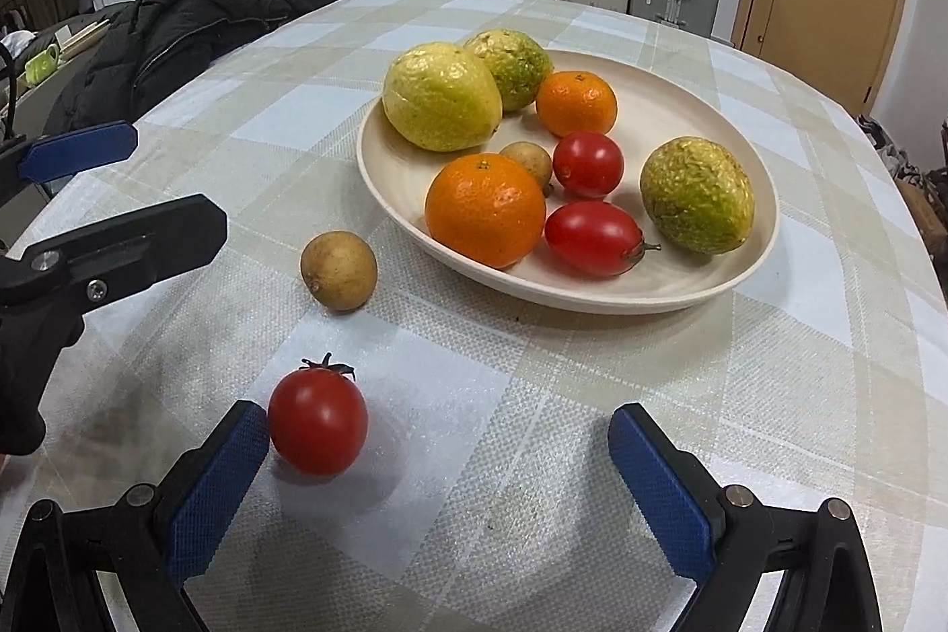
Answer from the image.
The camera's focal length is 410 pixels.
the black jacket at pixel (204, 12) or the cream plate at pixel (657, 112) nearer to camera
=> That's the cream plate.
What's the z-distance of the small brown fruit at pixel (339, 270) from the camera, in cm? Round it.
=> Roughly 14 cm.
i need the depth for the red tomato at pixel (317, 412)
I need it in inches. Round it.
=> The red tomato at pixel (317, 412) sits about 4 in away.
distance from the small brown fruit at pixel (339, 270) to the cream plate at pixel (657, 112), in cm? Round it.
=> That's roughly 21 cm.
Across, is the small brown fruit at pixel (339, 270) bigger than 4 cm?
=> no
